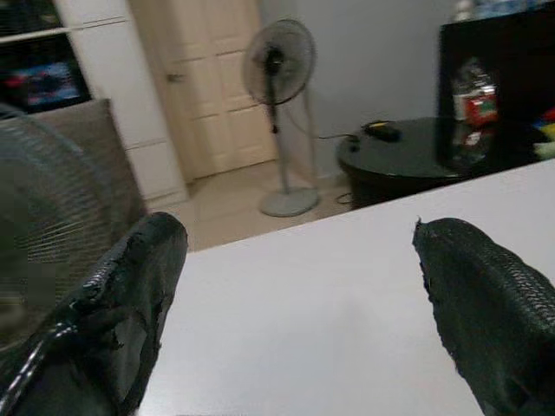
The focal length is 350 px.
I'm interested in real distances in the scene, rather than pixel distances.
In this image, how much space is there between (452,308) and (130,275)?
0.237 feet

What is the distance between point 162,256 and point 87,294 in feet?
0.071

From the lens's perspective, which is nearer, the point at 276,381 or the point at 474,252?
the point at 474,252

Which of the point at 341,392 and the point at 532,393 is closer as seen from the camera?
the point at 532,393

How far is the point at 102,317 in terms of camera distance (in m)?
0.062

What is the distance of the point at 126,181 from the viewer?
0.883m

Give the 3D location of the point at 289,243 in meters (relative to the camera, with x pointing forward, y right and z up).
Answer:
(0.413, 0.014, -0.047)

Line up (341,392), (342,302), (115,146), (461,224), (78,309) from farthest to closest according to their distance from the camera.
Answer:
(115,146)
(342,302)
(341,392)
(461,224)
(78,309)

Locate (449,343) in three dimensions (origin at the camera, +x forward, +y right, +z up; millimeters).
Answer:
(87, 43, -35)

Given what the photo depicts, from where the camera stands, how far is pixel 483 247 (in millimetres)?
76

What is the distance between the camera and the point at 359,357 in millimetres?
261

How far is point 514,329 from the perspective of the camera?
62 mm

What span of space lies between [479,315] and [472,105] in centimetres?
144.2

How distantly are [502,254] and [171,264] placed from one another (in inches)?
2.92

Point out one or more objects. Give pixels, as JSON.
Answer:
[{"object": "standing fan", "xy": [279, 74]}]

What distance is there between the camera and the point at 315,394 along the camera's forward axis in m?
0.244

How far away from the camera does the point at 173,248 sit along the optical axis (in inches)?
3.53

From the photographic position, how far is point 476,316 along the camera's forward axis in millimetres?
73
